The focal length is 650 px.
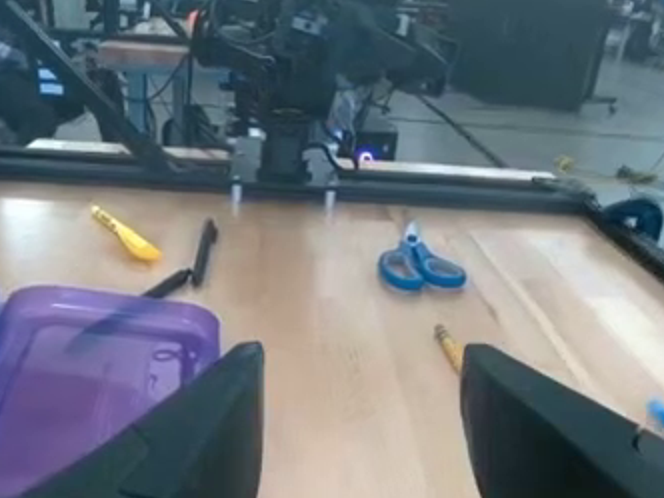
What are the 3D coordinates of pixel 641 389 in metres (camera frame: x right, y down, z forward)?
(0.206, 0.094, 0.439)

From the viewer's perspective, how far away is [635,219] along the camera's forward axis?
0.712 metres

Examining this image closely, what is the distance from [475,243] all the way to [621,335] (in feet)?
0.605

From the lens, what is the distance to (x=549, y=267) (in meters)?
0.616

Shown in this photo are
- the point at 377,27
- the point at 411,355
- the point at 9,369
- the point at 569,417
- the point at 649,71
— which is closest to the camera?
the point at 569,417

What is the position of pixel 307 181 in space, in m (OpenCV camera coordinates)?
(-0.028, -0.074, 0.715)

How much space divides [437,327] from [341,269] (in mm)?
119

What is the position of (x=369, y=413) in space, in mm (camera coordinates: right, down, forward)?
(22, 99, 392)

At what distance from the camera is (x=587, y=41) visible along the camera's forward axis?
3.911 meters

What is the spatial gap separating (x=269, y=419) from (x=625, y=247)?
45.9cm

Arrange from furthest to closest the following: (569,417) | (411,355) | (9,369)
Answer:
(411,355)
(9,369)
(569,417)

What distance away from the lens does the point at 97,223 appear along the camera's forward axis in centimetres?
60.1

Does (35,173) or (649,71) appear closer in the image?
(35,173)

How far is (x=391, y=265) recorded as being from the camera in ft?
1.871

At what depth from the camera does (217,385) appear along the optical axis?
0.087m

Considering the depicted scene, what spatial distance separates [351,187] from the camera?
0.730 metres

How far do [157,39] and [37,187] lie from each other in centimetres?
124.1

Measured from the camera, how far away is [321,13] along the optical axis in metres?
0.555

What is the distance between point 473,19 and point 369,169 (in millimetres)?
3525

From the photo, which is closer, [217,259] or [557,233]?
[217,259]

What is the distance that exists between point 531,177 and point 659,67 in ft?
12.774

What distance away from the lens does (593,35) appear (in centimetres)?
390.3
